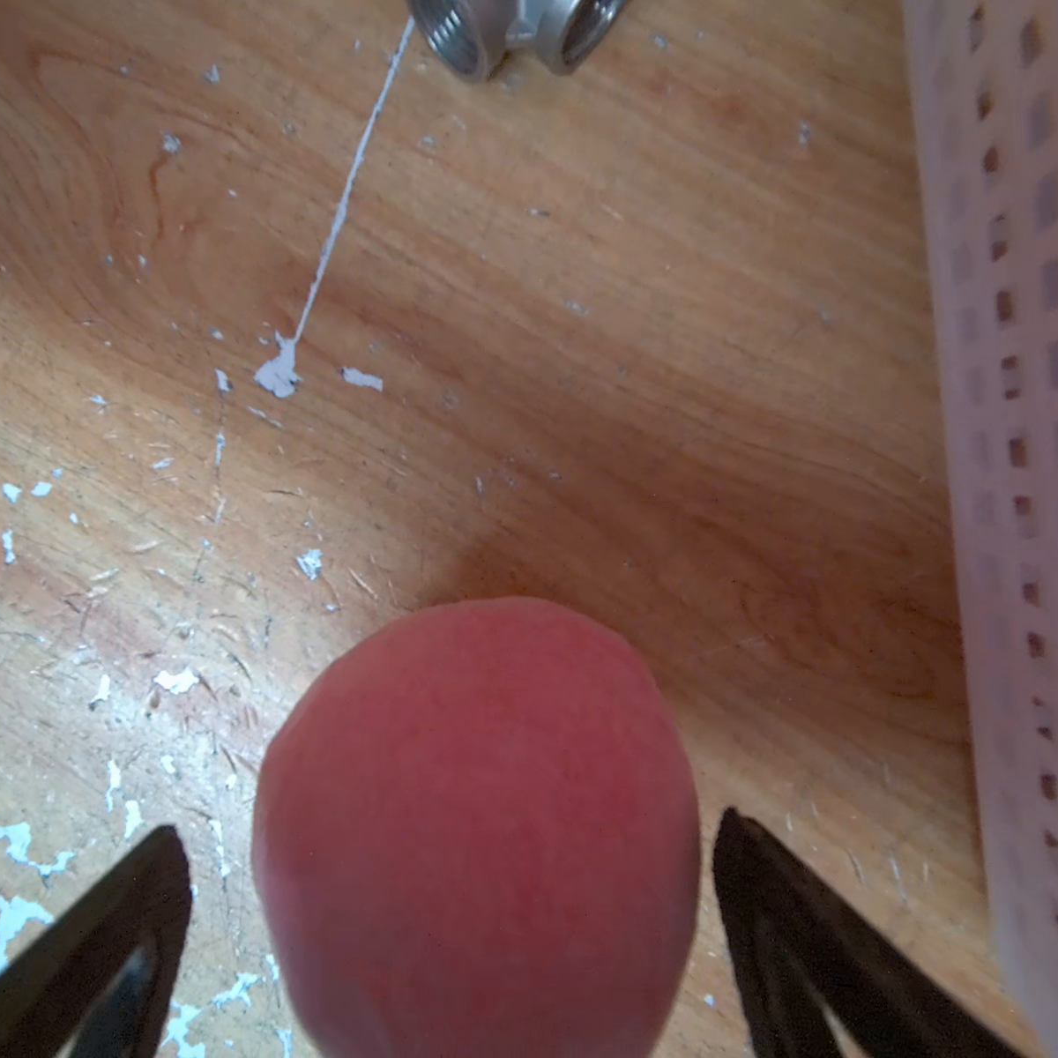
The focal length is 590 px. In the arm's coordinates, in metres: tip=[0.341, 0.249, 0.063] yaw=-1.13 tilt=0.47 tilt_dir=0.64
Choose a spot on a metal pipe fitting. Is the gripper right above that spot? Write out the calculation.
Metal pipe fitting: at (504, 37)
Going straight down, the gripper lands at: (459, 857)
Offset right in the picture ≈ 0.005 m
Offset up in the picture ≈ 0.147 m
Picture right, in the arm's axes = (cos(yaw), sin(yaw)) = (cos(-1.13), sin(-1.13)) = (0.427, -0.904)
Picture up, in the arm's axes = (-sin(yaw), cos(yaw)) = (0.904, 0.427)
Move = offset right * picture right + offset up * picture up = 0.005 * (0.427, -0.904) + 0.147 * (0.904, 0.427) = (0.135, 0.058) m
Goal = tip + move = (0.341, 0.249) + (0.135, 0.058) = (0.476, 0.307) m
Length of the move = sqrt(0.135^2 + 0.058^2) = 0.147 m
Lined up (within 0.02 m)? 0.147 >= 0.02, so no
